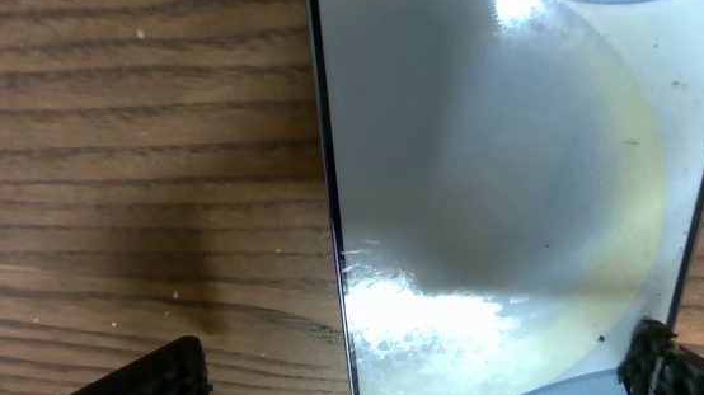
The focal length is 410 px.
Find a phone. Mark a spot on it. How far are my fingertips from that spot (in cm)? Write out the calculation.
Where the fingertips would meet: pixel (403, 360), depth ≈ 9.5 cm
Phone: pixel (526, 100), depth ≈ 8.3 cm
Forward = object depth - fingertip depth = 8.3 - 9.5 = -1.2 cm
Right of the fingertips ≈ 2.5 cm
Down from the fingertips ≈ -5.7 cm
Distance = √(forward² + right² + down²) = √((-1.2)² + 2.5² + (-5.7)²) = 6.3 cm
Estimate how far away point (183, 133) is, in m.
0.085
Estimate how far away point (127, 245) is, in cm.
9.5
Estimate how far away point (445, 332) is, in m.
0.104
